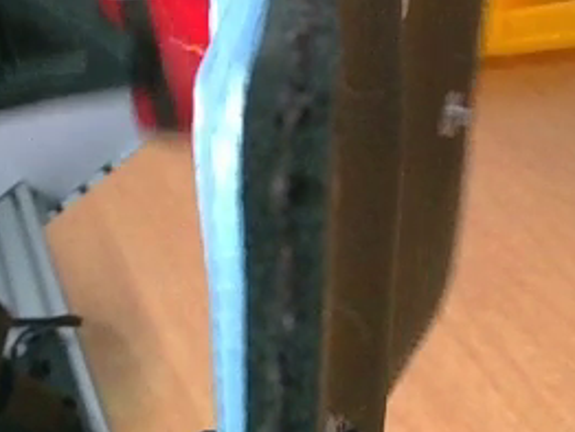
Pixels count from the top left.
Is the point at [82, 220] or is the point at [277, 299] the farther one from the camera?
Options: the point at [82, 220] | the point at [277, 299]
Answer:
the point at [82, 220]
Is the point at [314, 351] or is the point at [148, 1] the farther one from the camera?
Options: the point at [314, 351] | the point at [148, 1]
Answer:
the point at [148, 1]
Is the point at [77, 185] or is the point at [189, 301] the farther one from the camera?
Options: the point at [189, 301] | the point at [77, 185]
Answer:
the point at [77, 185]
